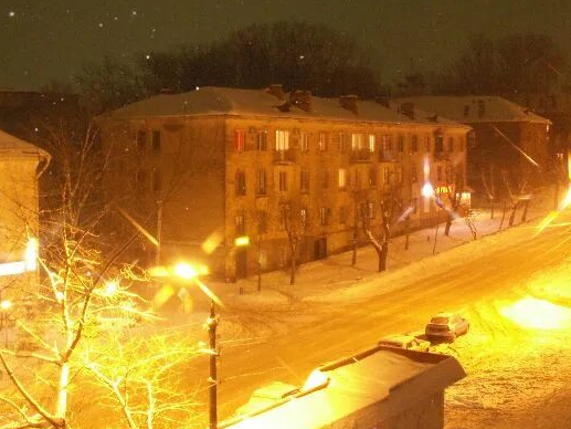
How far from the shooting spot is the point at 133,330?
31062mm

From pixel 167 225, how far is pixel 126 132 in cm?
610

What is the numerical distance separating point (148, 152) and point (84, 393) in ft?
77.3

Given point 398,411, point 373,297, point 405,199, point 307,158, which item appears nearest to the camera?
point 398,411

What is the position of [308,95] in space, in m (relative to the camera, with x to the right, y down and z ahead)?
(1.44, -7.39, 48.75)

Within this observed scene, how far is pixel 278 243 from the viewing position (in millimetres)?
44872

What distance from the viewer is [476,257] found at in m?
48.8

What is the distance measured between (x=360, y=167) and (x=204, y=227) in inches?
570

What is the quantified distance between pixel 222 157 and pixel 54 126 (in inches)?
781

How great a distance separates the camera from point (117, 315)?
108 feet

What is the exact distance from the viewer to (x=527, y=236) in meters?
54.9

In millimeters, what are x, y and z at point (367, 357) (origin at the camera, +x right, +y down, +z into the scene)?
(2033, 3579, 20196)

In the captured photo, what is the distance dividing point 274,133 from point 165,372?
22.1m

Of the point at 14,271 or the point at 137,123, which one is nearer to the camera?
the point at 14,271

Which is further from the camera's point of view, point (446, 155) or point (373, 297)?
point (446, 155)

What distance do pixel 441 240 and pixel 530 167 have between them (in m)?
24.5

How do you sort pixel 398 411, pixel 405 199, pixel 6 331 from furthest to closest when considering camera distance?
pixel 405 199
pixel 6 331
pixel 398 411

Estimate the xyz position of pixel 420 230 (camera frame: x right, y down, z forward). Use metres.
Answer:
(9.97, 1.15, 59.52)

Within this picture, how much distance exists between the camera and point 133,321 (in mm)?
15162

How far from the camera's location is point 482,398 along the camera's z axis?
23.0m

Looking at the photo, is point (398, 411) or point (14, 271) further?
point (14, 271)

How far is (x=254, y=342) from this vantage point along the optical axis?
98.4ft

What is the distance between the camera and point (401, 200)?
57.1 metres
